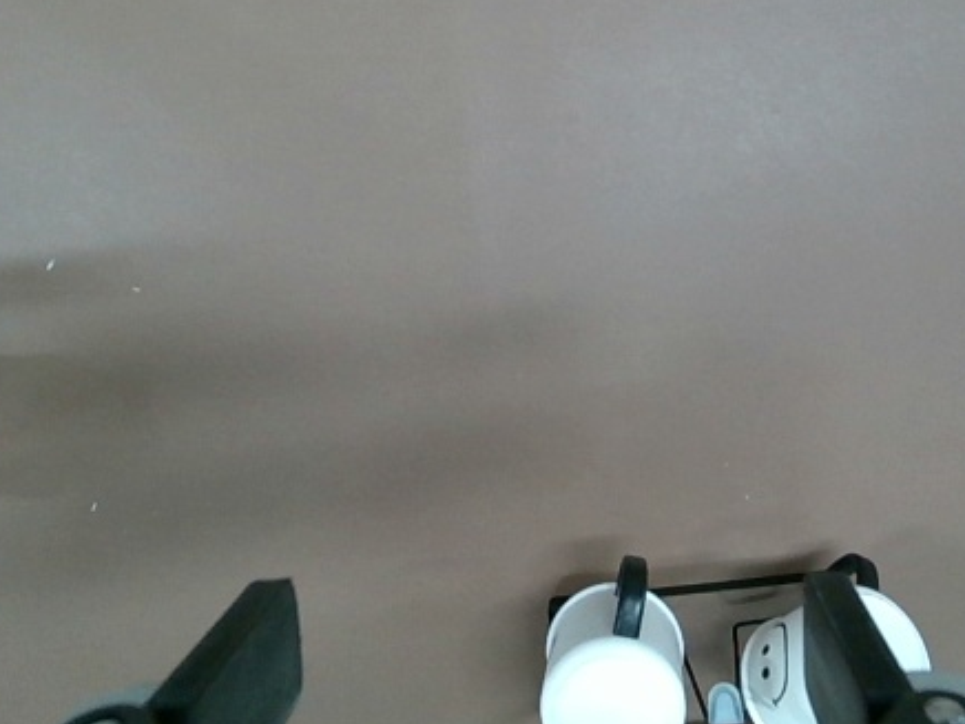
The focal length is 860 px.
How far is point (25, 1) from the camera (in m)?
0.598
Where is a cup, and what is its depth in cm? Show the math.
Position in the image: (611, 694)
Endpoints: (547, 668), (680, 668)
Size in the image = 680 - 547 = 133 px
Actual size ≈ 8.0 cm
Distance from the camera = focal length * actual size / size in the image = 860 * 8.0 / 133 = 51.7 cm
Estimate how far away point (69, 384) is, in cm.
63.1
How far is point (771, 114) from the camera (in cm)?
60.8
